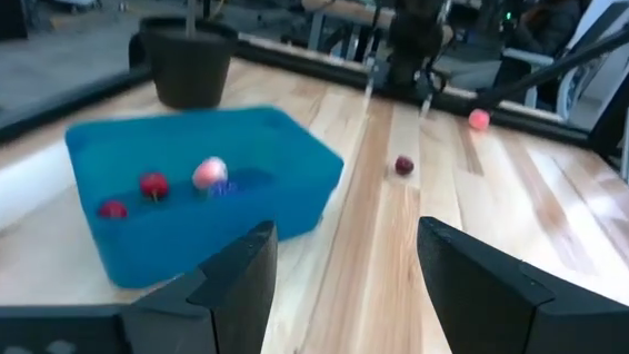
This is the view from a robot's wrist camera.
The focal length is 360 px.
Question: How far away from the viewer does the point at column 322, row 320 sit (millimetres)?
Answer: ~251 mm

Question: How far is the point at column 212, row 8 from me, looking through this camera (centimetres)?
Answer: ~419.7 cm

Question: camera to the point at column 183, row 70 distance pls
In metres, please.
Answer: ~0.435 m

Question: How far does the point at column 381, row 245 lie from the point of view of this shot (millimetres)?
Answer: ~329 mm

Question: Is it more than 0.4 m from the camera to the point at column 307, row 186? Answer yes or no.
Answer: No

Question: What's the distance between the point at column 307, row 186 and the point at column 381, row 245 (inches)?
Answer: ~4.1 in

